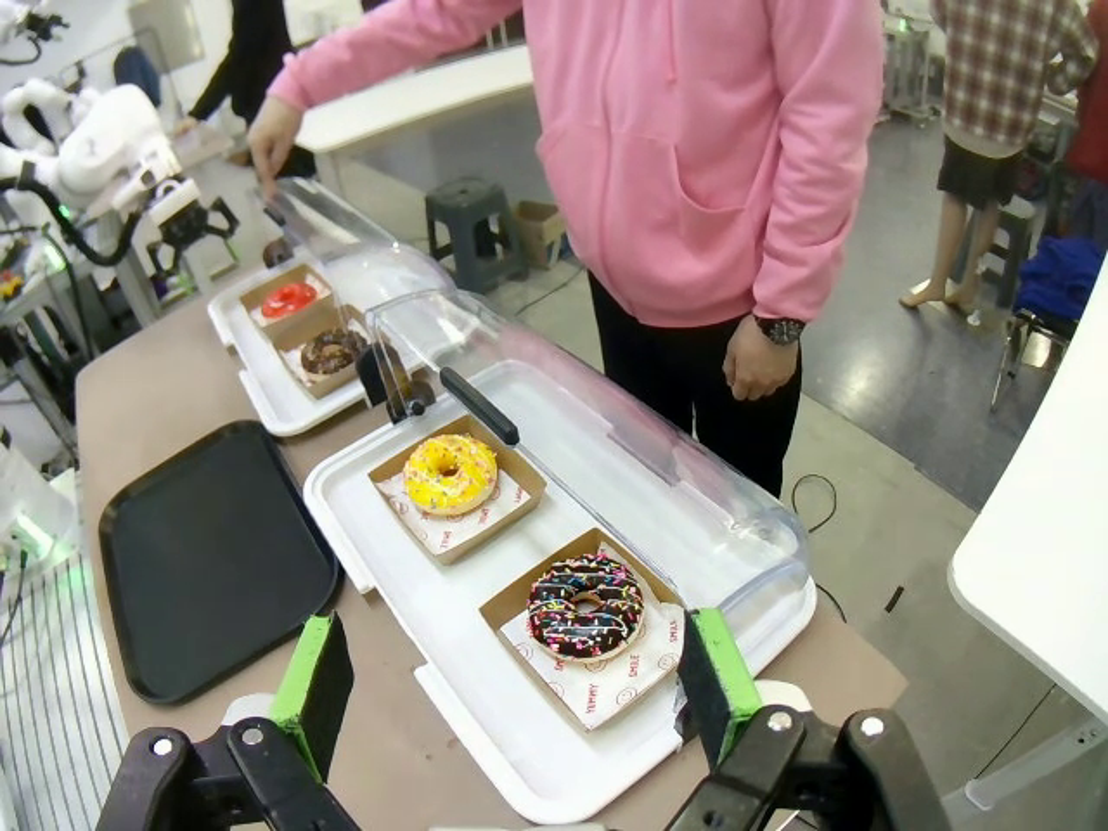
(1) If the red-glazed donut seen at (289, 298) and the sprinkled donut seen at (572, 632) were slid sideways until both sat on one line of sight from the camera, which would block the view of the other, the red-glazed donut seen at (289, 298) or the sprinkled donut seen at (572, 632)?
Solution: The sprinkled donut
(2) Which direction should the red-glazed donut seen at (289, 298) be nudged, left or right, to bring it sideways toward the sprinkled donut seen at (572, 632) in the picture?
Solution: Right
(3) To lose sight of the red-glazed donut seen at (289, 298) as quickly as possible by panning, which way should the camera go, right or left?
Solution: Right
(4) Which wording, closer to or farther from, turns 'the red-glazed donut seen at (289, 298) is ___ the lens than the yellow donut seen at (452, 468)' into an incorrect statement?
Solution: Closer to
